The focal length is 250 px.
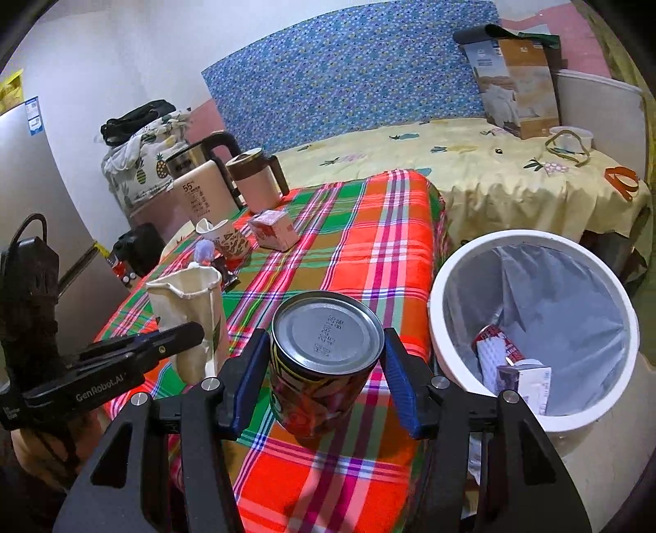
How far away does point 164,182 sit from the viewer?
105.2cm

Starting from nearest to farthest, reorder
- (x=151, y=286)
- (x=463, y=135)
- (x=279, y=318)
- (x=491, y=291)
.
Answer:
(x=279, y=318) → (x=151, y=286) → (x=491, y=291) → (x=463, y=135)

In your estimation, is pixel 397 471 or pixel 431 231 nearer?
pixel 397 471

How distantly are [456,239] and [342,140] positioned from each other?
38.64 inches

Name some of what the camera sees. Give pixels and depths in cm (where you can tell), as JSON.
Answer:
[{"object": "grey fridge", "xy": [25, 197]}, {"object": "white bin", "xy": [451, 295], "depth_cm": 24.0}, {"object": "red drink can", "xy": [328, 328], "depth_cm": 11.1}]

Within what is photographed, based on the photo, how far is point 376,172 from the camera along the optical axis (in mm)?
757

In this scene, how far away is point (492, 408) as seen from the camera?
6.2 centimetres

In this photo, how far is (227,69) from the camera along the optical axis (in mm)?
1174

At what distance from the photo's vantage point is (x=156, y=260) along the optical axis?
1.128 m

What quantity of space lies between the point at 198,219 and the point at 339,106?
1169mm

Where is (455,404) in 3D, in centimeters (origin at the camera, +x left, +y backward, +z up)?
(-4.3, -6.4, -4.1)

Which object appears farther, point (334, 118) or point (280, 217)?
point (334, 118)

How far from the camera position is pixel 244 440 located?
16.5 cm

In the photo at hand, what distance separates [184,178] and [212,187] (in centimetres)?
7.5

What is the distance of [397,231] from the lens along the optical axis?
12.69 inches

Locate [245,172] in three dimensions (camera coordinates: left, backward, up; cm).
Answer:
(15.4, -48.3, 20.9)

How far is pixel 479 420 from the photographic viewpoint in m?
0.060

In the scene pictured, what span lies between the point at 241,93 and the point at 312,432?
178.1 centimetres
